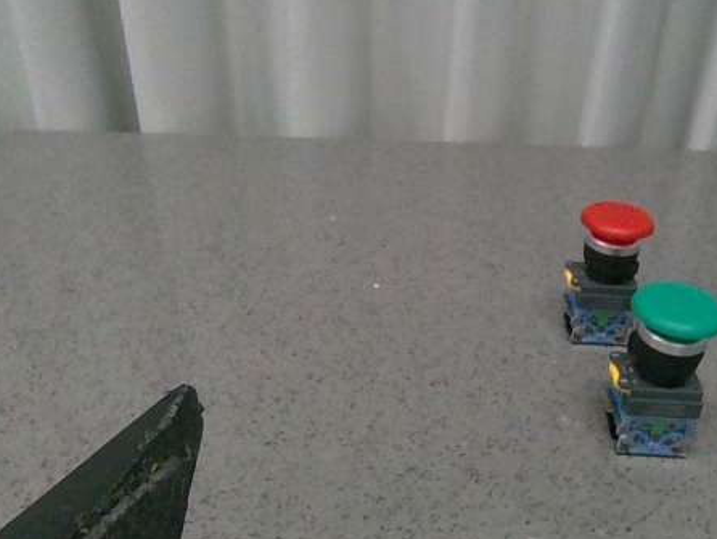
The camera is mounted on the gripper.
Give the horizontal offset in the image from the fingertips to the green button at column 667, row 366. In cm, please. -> 10.4 right
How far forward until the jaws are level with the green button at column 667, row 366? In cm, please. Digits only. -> 13.3
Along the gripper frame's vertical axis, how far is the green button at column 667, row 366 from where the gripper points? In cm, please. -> 10.4 down
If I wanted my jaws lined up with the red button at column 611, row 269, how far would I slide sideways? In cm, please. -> 10.5 right
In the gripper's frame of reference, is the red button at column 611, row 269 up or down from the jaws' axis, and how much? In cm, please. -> 10.7 down
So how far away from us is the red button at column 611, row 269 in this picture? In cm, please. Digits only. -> 34.5
